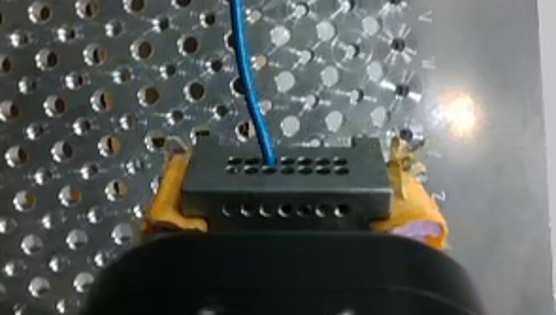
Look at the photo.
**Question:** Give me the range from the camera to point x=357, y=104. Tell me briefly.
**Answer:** Approximately 25.2 centimeters.

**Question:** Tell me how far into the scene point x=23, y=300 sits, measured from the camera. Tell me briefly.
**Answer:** 26.3 centimeters.

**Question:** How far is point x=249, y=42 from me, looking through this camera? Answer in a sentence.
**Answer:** The depth is 25.0 centimeters.

